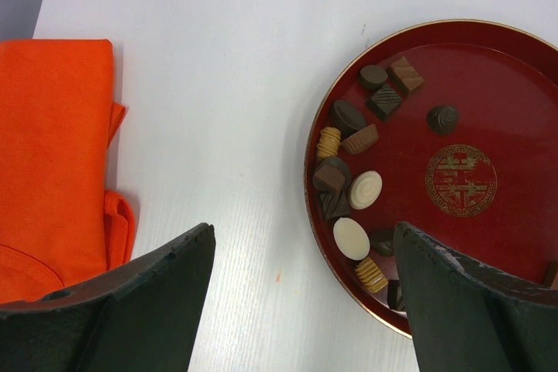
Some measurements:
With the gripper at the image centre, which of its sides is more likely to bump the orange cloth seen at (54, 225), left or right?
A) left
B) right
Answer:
A)
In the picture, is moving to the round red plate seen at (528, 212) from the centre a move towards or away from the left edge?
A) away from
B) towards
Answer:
A)
